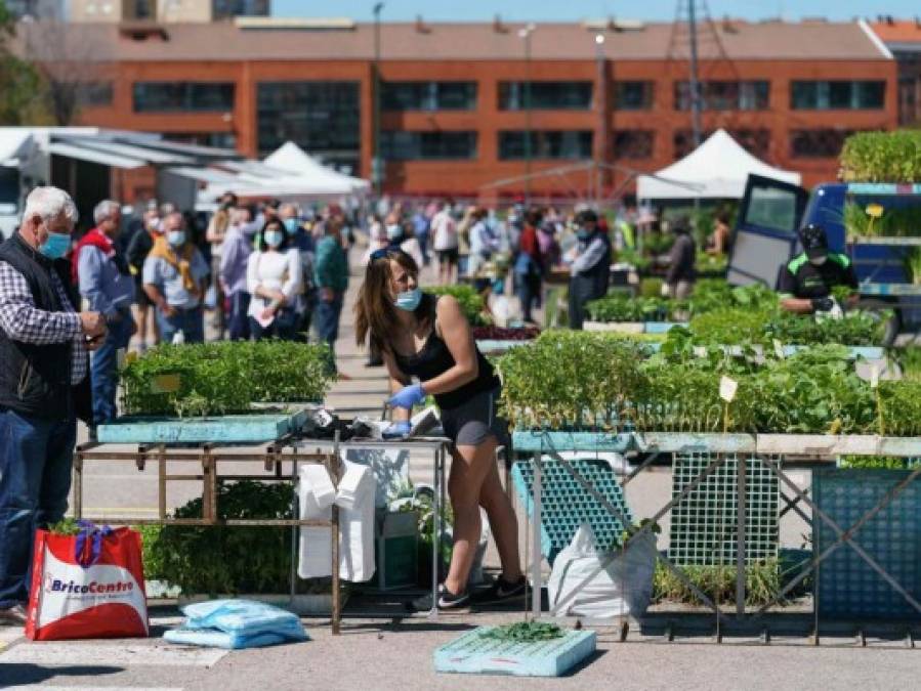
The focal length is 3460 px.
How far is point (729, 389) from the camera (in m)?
15.011
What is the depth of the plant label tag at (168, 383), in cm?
1611.4
